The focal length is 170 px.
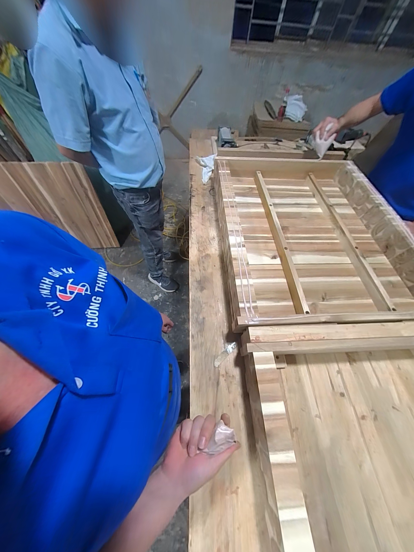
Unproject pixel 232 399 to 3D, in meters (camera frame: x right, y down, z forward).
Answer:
(0.068, 0.329, 0.466)

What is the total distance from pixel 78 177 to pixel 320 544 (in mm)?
1752

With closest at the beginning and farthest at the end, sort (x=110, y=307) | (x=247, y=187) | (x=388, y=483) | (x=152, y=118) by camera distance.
1. (x=110, y=307)
2. (x=388, y=483)
3. (x=152, y=118)
4. (x=247, y=187)

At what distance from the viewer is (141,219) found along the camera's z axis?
95.0cm

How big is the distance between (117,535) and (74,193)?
1544 millimetres

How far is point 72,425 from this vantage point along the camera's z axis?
0.517ft

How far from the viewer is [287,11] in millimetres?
1523

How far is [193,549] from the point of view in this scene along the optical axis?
0.34m

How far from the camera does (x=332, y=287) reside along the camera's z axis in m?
0.62

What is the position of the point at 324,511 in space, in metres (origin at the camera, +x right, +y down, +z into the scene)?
(0.252, 0.505, 0.375)

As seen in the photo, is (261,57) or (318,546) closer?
(318,546)

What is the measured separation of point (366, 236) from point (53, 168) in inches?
68.52

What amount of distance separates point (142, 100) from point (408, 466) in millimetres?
1339

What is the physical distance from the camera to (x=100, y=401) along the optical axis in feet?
0.60

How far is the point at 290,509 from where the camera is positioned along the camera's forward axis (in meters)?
0.30

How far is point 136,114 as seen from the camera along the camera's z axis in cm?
65.2

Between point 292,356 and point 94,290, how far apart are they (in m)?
0.54

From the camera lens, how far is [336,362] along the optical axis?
520 millimetres

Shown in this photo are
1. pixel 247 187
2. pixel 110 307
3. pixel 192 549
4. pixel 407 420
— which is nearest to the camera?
pixel 110 307

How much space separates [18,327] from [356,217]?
44.44 inches

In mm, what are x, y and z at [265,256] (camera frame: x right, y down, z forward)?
(229, -74, 680)

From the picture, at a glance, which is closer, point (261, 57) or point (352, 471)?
point (352, 471)

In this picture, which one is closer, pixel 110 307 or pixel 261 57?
pixel 110 307
